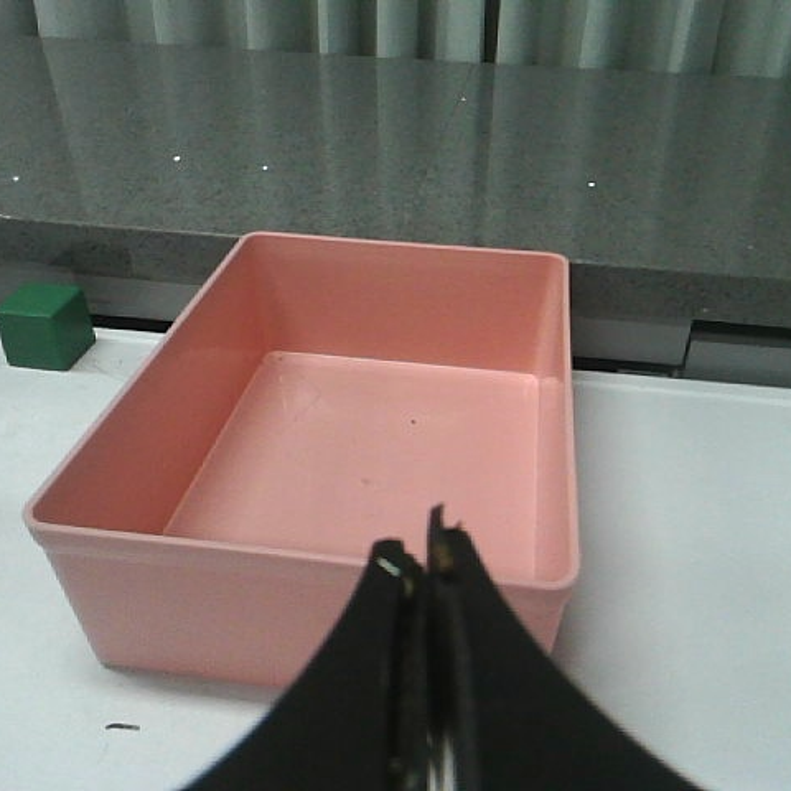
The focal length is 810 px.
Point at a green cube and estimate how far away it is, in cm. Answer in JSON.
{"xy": [45, 330], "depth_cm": 60.7}
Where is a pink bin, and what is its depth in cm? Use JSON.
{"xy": [345, 386], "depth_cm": 60.7}
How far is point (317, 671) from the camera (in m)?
0.080
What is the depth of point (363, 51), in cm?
117.1
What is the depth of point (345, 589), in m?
0.339
